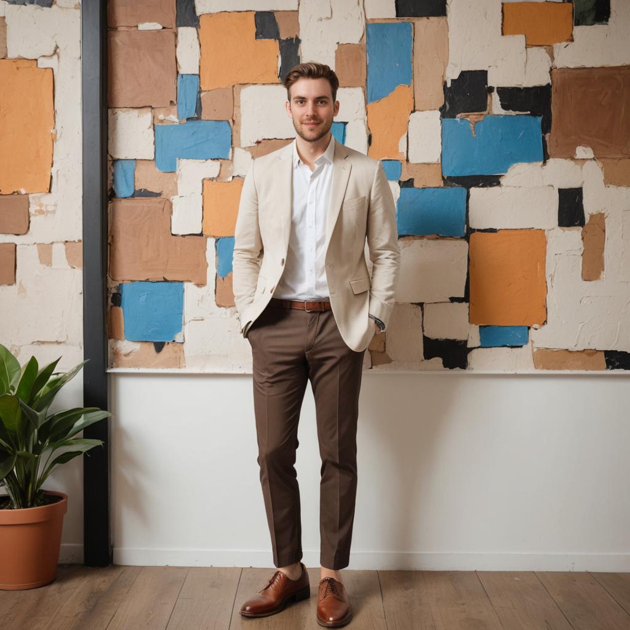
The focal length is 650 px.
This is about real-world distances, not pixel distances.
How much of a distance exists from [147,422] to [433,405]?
1128 mm

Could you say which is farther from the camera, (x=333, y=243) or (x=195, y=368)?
(x=195, y=368)

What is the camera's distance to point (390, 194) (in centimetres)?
221

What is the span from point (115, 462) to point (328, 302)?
3.70 feet

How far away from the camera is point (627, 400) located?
2535 mm

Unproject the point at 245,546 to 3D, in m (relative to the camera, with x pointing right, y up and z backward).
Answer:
(-0.27, -0.91, -2.58)

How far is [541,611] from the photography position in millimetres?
2205

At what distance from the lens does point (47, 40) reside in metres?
2.52

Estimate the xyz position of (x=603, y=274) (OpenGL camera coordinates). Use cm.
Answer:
(111, 15, -250)

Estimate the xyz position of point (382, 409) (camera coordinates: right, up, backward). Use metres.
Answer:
(0.27, -0.37, -2.55)

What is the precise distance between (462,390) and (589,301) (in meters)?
0.59

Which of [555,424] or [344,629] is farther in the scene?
[555,424]

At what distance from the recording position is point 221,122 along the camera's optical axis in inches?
98.7

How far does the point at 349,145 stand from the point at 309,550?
1.58 meters

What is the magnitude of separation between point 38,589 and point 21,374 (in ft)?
2.53

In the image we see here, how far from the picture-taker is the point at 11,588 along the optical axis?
2328mm

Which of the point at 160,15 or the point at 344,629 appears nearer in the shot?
the point at 344,629

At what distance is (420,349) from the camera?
100.0 inches

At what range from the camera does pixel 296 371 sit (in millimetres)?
2188

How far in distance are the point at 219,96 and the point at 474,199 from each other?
1054mm

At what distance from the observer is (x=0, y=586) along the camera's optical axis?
233 cm
